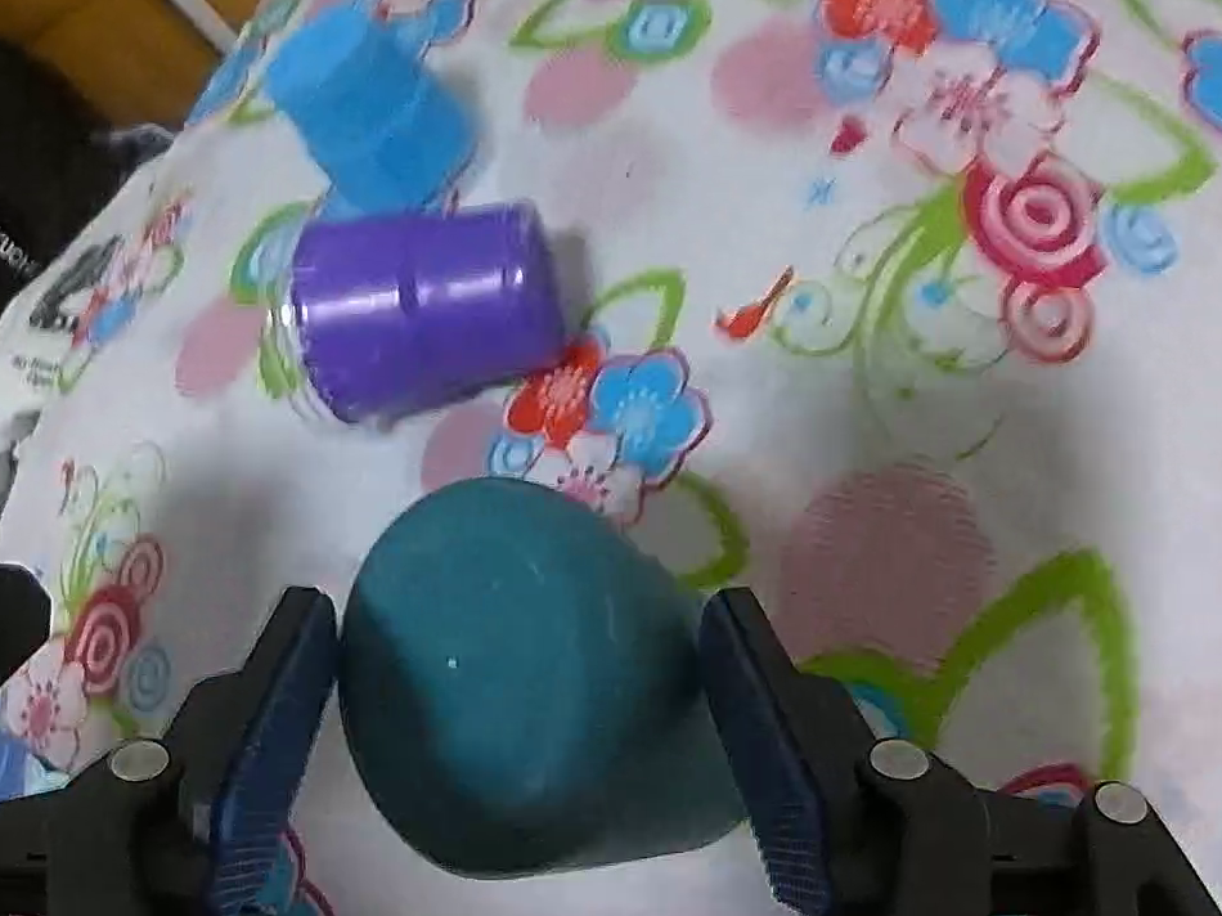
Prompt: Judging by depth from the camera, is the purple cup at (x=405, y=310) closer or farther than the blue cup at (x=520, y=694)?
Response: farther

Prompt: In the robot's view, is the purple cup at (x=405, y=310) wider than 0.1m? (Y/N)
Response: N

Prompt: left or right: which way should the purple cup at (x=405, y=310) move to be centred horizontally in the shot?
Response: right

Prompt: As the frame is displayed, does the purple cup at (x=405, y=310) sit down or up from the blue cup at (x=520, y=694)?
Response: up

